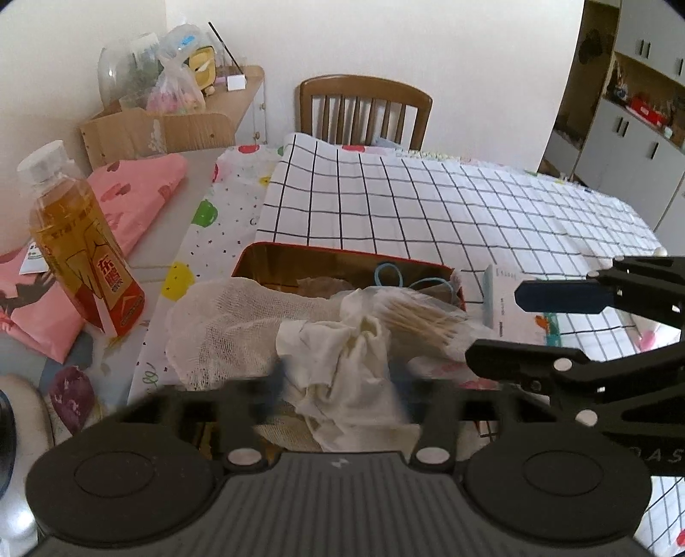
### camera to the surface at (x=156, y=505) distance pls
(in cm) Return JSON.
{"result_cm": 4.0}

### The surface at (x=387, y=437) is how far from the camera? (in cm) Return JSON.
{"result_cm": 14.5}

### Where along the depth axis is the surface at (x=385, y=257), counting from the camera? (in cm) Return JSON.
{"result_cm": 27.0}

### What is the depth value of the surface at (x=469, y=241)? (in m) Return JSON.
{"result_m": 0.400}

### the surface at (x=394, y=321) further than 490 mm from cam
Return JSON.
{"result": false}

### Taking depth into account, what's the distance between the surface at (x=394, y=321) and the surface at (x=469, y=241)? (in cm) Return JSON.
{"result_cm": 25.5}

